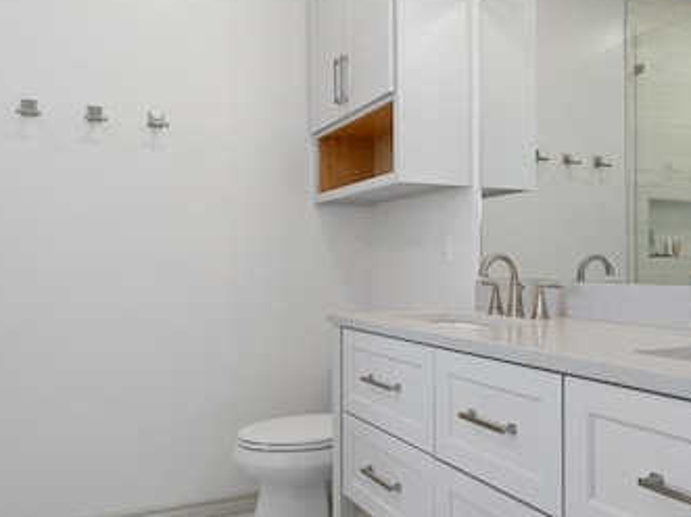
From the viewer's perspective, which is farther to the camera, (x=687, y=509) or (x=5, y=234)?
(x=5, y=234)

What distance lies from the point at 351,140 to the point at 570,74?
3.92ft

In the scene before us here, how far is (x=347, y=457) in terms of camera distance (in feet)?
5.87

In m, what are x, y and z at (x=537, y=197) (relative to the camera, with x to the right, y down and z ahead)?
(0.59, -0.19, 1.92)

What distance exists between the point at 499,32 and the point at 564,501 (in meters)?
1.56

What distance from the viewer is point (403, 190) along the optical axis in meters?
2.37

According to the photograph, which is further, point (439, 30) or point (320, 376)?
point (320, 376)

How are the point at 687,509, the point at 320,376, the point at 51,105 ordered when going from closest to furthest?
the point at 687,509, the point at 51,105, the point at 320,376

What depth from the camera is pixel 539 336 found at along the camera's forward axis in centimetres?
133

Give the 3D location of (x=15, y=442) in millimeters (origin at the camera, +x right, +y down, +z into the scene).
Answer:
(-1162, 654, 2305)

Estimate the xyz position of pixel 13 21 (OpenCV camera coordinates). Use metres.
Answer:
(-1.17, -0.84, 2.32)

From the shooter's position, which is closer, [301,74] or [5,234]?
[5,234]

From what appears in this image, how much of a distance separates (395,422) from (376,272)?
1326 mm

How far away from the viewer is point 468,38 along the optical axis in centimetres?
220

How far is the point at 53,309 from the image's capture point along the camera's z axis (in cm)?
237

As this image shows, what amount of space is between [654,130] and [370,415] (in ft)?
3.33

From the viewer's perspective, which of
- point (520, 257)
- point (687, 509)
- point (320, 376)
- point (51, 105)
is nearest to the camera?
point (687, 509)

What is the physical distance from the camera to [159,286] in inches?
99.3

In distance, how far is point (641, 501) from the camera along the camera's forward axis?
0.86m

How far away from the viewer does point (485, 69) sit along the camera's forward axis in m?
2.13

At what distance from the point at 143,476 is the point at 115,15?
5.76ft

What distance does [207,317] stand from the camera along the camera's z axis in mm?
2596

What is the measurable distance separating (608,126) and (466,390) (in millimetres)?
892
